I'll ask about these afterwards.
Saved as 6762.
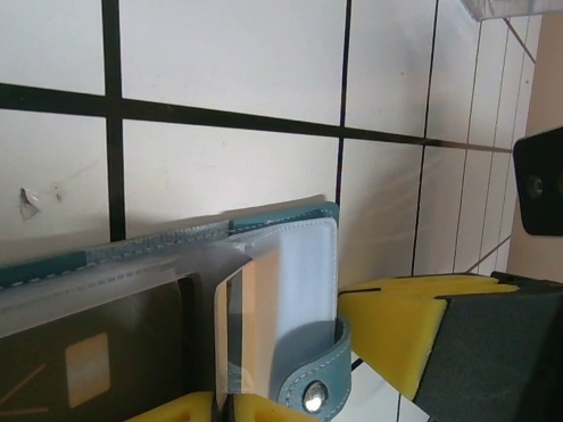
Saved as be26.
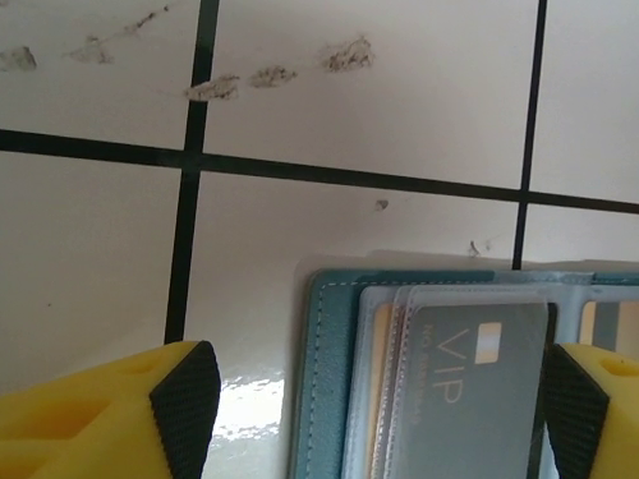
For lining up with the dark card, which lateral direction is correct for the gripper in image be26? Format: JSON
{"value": "right"}

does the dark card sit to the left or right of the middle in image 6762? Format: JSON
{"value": "left"}

